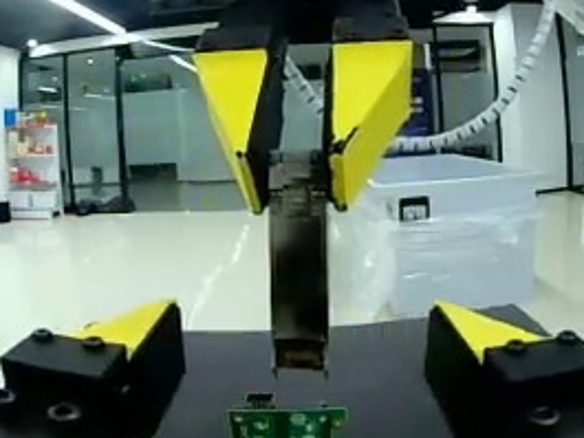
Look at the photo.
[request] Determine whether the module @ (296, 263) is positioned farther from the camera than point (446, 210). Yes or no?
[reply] no
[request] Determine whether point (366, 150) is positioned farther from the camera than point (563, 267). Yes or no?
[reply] no
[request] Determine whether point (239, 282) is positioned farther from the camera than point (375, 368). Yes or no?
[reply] yes
